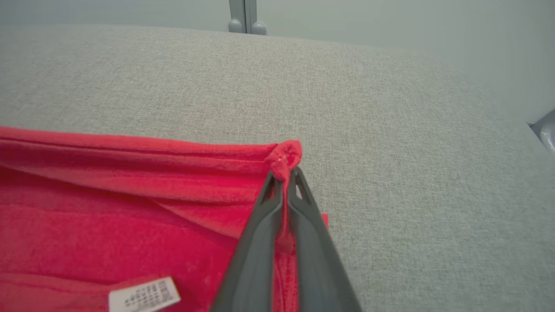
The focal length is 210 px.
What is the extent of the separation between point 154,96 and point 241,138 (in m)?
0.097

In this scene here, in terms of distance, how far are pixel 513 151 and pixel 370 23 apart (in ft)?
1.550

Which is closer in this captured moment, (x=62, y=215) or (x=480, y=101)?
(x=62, y=215)

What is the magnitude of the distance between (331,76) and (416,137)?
0.107 metres

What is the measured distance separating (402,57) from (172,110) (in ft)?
0.966

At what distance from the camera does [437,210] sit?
15.8 centimetres

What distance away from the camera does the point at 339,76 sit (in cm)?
24.1

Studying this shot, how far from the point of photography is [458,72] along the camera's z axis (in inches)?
11.13

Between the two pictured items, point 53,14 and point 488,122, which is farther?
point 53,14

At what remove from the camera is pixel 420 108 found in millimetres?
223

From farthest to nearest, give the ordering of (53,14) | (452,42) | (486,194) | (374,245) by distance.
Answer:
(53,14)
(452,42)
(486,194)
(374,245)

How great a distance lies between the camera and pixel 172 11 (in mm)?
587

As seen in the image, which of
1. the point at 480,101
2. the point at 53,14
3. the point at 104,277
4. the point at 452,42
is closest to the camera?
the point at 104,277

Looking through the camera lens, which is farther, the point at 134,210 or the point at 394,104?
the point at 394,104

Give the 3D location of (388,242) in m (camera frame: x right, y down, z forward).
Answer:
(0.074, 0.058, 0.142)

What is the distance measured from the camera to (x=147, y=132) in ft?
0.570

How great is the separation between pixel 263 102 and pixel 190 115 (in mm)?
67

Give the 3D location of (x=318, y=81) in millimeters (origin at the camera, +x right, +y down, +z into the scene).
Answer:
(45, -80, 233)

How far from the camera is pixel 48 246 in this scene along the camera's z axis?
0.394ft

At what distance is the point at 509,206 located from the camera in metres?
0.166

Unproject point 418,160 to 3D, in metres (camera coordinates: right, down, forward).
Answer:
(0.121, 0.005, 0.183)

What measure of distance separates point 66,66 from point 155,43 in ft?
0.317

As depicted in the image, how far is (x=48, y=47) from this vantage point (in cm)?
24.3
